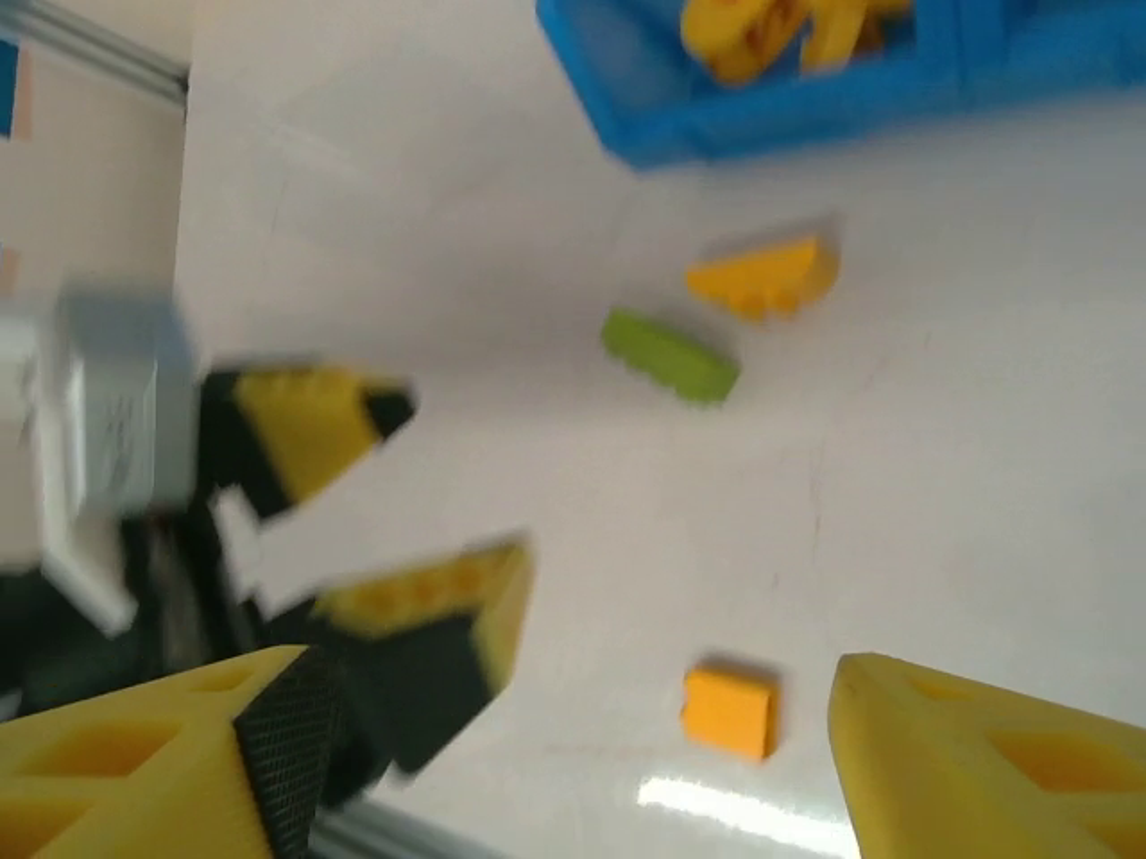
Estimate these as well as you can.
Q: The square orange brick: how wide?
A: Approx. 4.3 cm.
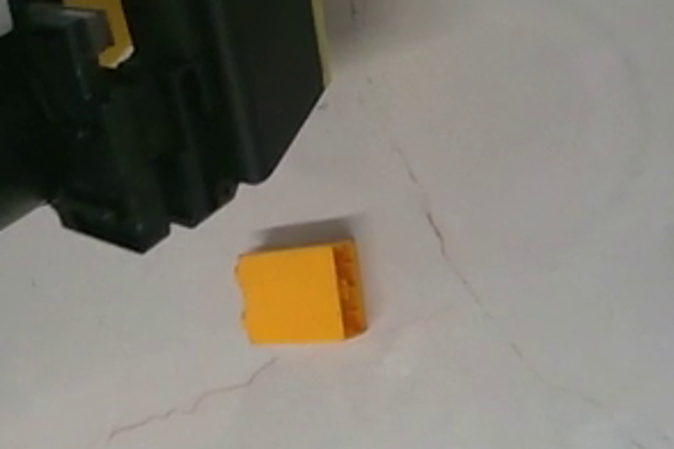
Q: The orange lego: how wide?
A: Approx. 4.3 cm.
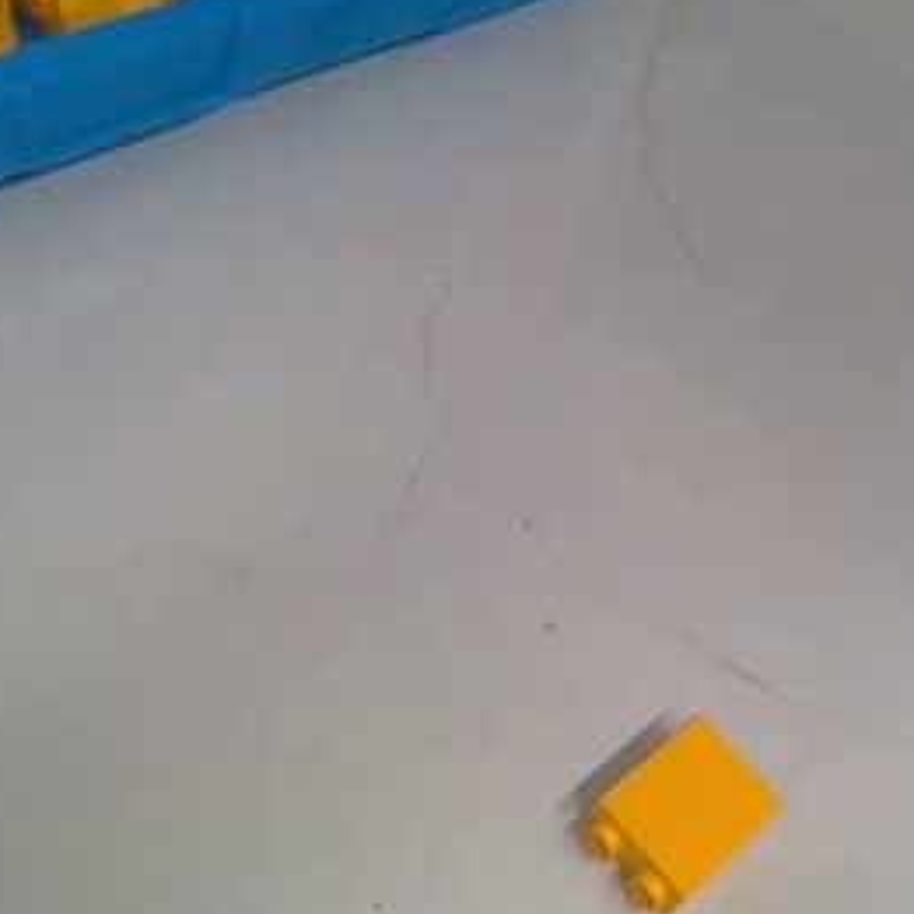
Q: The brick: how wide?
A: Approx. 4.2 cm.
